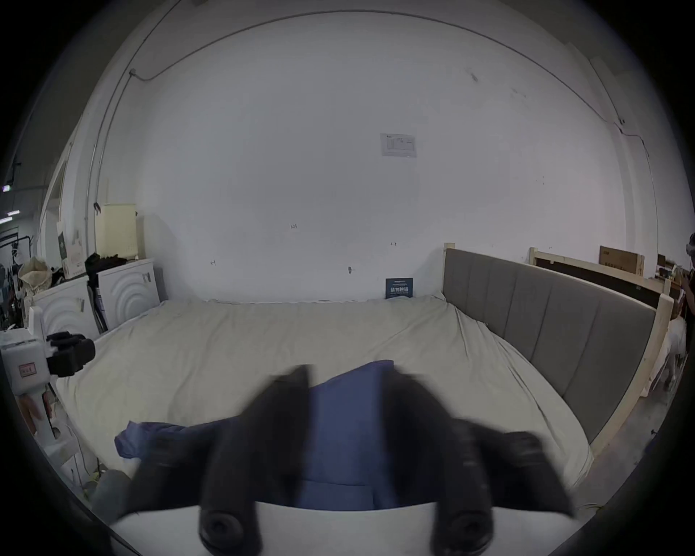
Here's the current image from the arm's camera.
measured distance the surface at (395, 304) to the surface at (373, 150) (centimetres):
94.4
the surface at (177, 306) distance to camera (centimetres):
105.8
the surface at (373, 150) depth (from camera) (centimetres):
110.7
the surface at (374, 289) depth value (centimetres):
129.1
